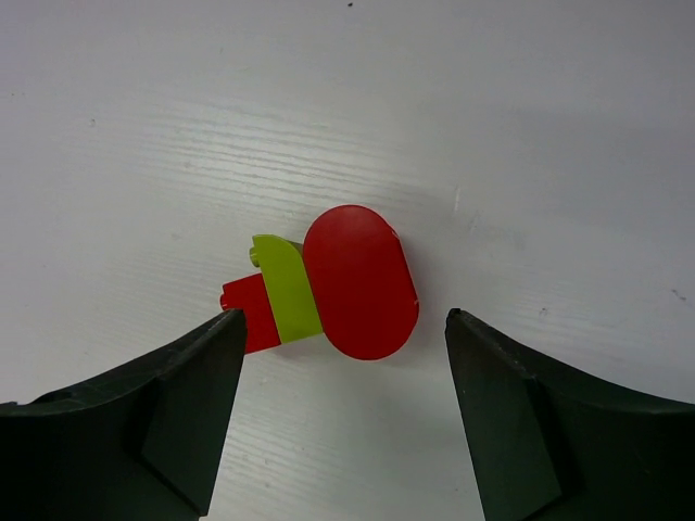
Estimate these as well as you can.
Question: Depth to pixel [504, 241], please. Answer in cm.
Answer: About 19.0 centimeters

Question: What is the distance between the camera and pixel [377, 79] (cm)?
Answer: About 20.5 centimeters

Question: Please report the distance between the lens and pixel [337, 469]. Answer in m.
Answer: About 0.201 meters

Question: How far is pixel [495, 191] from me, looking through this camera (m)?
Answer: About 0.192 meters

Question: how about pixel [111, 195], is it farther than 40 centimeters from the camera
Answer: Nope

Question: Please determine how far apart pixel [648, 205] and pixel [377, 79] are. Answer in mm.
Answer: About 132 millimeters

